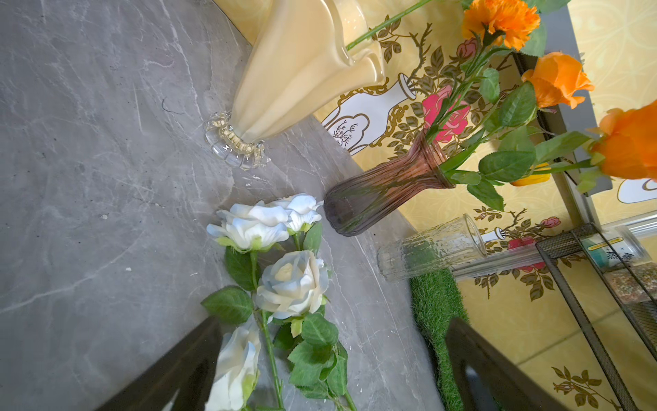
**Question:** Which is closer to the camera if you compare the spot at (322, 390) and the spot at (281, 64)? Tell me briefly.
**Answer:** The spot at (281, 64), I think.

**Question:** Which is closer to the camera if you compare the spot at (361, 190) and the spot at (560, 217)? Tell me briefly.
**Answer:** The spot at (361, 190), I think.

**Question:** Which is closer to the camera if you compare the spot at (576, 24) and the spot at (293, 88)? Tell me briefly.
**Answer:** The spot at (293, 88), I think.

